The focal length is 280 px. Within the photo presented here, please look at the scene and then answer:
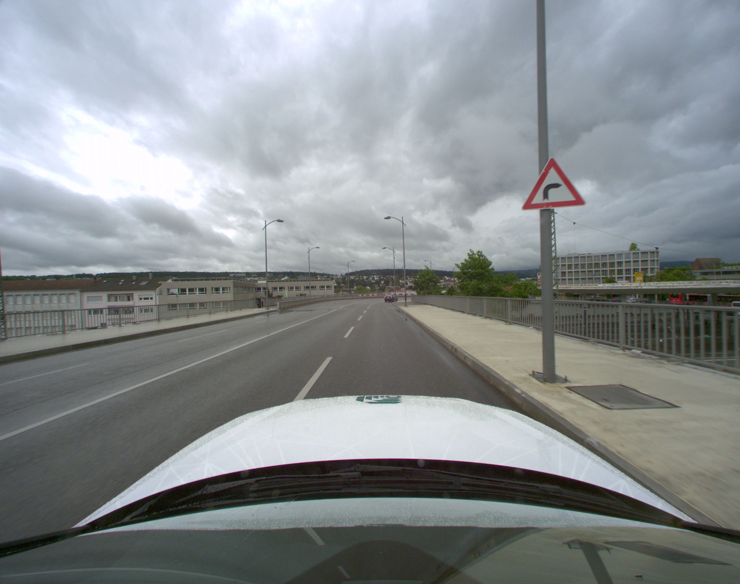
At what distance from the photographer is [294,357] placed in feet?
21.7

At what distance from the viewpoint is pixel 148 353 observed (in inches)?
295

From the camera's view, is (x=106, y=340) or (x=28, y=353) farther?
(x=106, y=340)

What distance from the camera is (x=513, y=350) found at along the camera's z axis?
5.98m

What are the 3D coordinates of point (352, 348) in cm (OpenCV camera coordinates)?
(-62, 155, 748)

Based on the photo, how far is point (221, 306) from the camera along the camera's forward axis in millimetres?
23186

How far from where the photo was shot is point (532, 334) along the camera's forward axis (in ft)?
26.0

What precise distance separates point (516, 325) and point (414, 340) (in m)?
3.98

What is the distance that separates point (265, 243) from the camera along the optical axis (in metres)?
26.7

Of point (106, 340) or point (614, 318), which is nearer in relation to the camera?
point (614, 318)

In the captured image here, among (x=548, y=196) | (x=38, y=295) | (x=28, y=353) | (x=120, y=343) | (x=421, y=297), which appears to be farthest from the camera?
(x=38, y=295)

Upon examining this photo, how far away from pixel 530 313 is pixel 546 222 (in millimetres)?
15416

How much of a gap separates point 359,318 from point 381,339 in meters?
7.27

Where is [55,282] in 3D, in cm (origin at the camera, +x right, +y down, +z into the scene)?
(-7012, -169, 6077)

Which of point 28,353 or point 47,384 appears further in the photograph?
point 28,353

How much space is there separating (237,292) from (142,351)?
6471 cm

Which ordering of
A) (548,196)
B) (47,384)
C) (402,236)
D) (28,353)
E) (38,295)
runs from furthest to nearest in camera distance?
(38,295) → (402,236) → (28,353) → (47,384) → (548,196)

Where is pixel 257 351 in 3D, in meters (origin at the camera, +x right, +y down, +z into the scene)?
(-3.11, 1.60, 7.32)

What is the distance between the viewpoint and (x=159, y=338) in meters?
10.8

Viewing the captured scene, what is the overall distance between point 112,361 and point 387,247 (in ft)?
126

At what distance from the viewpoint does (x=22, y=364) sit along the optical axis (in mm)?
6969

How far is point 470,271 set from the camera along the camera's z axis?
2907 centimetres

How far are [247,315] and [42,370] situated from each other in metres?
15.3
